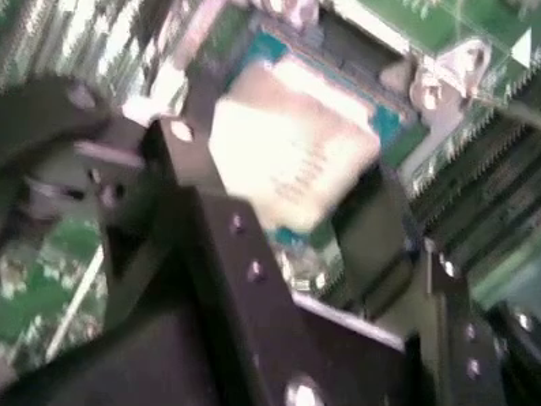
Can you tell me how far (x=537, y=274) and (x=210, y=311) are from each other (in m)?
0.136

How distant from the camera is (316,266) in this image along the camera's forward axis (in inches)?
6.94

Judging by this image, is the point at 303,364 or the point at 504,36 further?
the point at 504,36

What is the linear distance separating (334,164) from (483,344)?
0.063 metres

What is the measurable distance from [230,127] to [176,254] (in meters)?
0.061

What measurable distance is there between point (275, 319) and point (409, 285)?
5.0 cm

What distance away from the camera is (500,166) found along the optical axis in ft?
0.516

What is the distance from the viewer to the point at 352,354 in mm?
87

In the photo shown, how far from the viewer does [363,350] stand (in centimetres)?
8.9

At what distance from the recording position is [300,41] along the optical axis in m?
0.132

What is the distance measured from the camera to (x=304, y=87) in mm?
136

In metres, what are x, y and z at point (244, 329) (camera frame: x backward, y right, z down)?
(-0.068, -0.003, 0.016)

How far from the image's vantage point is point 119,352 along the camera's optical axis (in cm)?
6.4

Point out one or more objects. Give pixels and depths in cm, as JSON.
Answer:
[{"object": "cpu", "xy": [288, 149], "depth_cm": 14.3}]

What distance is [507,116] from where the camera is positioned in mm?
149

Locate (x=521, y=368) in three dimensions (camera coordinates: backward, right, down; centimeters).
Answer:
(-10.3, 4.6, 3.1)

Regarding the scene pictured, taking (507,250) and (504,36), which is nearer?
(504,36)

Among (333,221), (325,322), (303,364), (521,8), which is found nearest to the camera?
(303,364)
